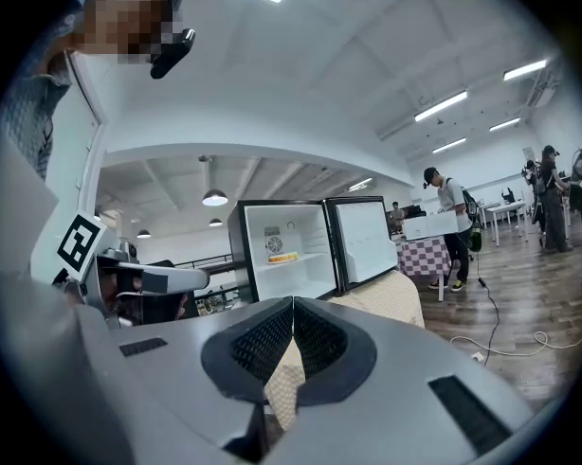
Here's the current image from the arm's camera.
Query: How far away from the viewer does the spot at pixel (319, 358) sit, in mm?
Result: 73
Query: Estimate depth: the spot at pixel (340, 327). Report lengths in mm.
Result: 65
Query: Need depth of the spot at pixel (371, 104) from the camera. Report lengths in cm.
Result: 221.2
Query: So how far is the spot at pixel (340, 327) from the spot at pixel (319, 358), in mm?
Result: 32
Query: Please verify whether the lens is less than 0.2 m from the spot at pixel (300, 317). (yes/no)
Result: yes
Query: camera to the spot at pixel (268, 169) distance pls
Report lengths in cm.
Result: 411.8
